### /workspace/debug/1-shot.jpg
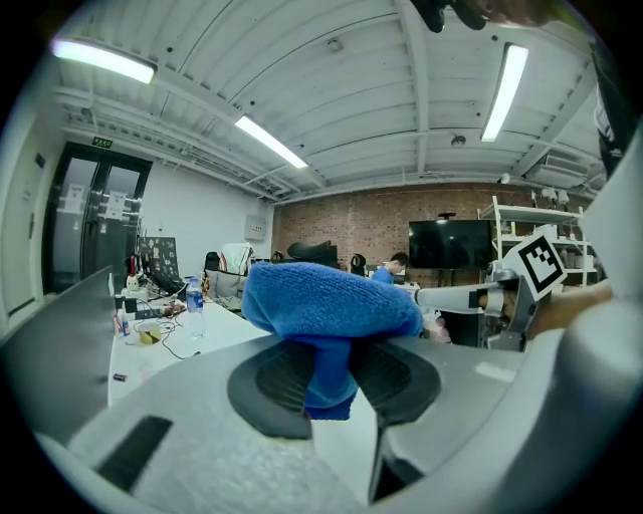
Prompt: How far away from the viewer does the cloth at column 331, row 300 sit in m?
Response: 0.08 m.

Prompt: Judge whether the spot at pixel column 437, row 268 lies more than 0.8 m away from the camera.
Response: Yes.

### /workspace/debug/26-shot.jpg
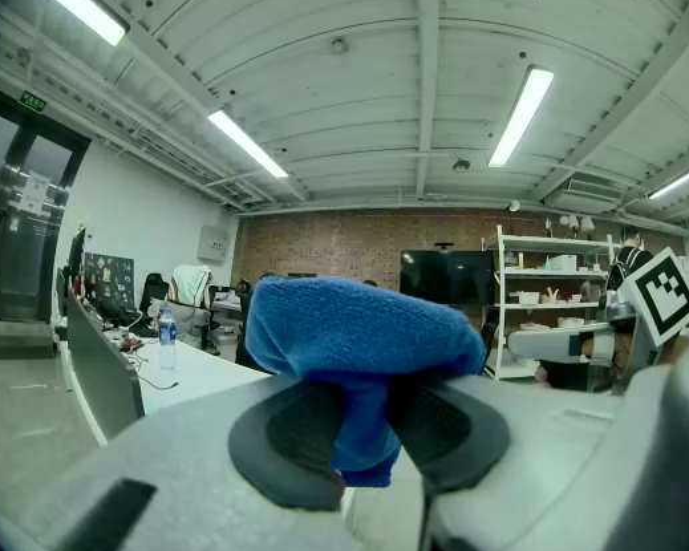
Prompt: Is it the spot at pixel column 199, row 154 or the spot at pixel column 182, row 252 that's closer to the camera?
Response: The spot at pixel column 199, row 154.

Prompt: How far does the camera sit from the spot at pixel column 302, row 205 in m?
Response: 3.52 m.

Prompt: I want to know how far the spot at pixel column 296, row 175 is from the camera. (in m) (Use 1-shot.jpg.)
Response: 3.09 m.

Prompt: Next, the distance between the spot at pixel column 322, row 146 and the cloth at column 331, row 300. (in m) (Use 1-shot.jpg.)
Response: 2.75 m.

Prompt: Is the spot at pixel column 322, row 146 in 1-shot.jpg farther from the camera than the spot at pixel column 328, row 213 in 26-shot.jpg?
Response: No.

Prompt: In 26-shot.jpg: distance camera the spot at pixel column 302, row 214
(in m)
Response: 3.63 m.

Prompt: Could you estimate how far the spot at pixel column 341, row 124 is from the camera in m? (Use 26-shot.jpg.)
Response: 1.89 m.

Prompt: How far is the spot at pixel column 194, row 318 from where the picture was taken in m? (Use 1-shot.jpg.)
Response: 0.44 m.

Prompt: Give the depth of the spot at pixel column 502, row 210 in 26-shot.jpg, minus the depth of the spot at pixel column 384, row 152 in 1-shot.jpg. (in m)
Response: 0.49 m.

